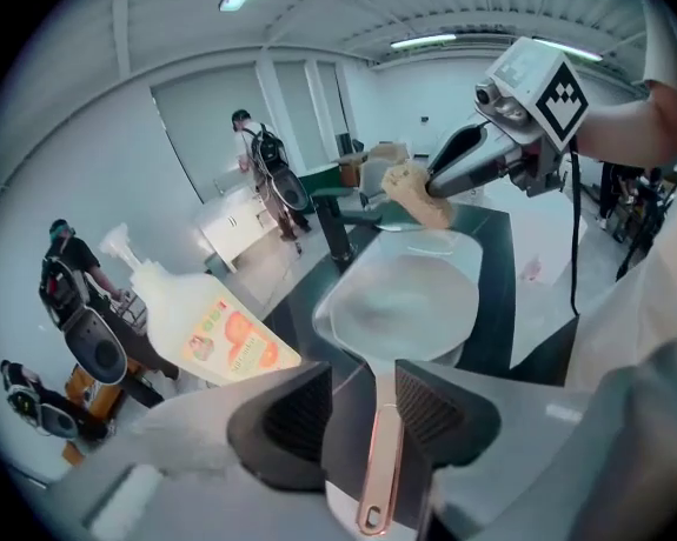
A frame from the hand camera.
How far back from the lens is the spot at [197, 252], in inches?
83.5 in
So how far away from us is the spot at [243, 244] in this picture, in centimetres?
219.1 cm
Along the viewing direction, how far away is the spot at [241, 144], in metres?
1.410 m
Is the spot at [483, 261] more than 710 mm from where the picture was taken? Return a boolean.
False
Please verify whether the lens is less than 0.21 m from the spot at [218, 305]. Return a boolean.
True
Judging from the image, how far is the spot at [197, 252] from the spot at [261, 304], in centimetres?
141.6 cm
